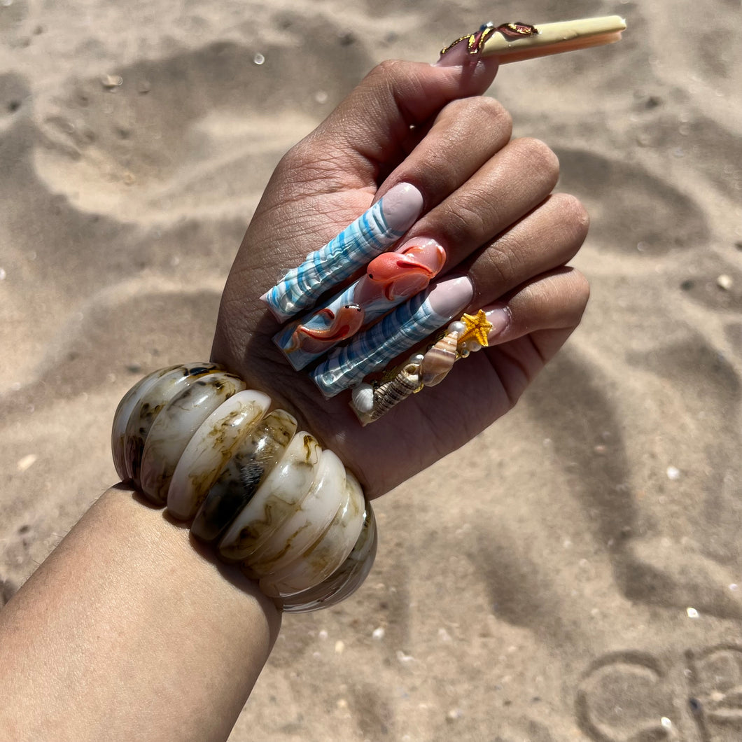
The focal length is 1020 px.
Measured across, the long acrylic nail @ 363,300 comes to 12 mm.
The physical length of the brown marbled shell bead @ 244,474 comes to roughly 40 mm.
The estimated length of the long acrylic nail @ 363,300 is 53 mm.
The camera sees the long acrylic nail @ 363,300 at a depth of 284 mm.
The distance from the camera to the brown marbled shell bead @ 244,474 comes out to 264 mm.
